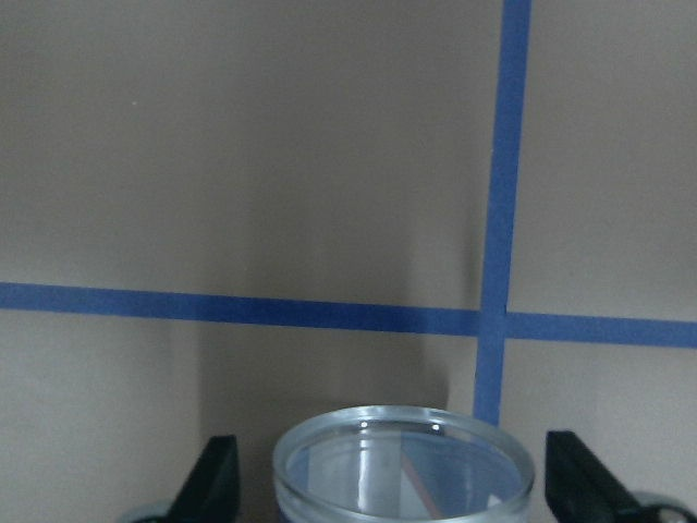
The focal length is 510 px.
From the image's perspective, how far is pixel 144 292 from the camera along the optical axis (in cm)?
19.3

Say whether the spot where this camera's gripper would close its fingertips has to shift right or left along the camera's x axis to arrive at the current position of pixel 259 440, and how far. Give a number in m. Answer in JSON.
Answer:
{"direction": "left", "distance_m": 0.047}

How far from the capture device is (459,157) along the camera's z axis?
0.192 metres

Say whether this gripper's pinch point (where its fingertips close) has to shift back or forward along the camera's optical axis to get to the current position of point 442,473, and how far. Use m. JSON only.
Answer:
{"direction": "forward", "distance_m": 0.025}

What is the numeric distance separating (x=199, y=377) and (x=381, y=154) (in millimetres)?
110

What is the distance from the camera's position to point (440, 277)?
194mm

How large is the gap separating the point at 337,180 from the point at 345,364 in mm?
71

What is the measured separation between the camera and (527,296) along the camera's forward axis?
0.193 m

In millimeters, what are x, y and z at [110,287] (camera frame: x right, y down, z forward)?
(-91, 9, 193)

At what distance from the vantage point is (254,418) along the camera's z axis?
0.646 ft

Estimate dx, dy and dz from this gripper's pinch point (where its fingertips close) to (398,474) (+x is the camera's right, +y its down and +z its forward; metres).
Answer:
(0.006, 0.021, 0.028)

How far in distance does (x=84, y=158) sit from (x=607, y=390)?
0.219 meters

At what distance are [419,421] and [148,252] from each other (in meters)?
0.120

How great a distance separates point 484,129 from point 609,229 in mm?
61

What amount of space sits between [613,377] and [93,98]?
22.5cm

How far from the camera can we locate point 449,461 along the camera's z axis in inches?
7.30

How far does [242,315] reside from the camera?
7.64 inches

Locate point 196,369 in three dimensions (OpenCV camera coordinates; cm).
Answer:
(-5.9, 4.1, 19.5)

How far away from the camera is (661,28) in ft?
0.618

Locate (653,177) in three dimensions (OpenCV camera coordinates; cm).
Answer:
(11.6, -3.3, 19.2)

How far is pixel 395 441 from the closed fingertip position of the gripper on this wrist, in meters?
0.029

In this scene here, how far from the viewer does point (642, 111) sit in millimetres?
190
